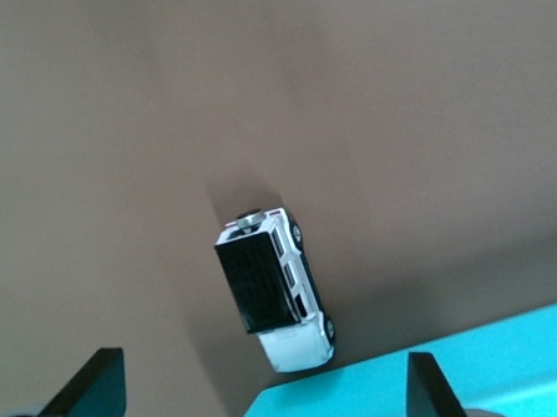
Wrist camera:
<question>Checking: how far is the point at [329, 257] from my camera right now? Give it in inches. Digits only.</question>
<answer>14.1</answer>
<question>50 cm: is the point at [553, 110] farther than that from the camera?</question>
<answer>nope</answer>
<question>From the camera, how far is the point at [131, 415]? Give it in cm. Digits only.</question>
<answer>43.3</answer>
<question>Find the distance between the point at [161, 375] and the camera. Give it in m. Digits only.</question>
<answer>0.418</answer>
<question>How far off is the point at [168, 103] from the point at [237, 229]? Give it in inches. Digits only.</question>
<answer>4.4</answer>
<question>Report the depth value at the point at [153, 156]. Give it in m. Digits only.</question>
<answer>0.373</answer>
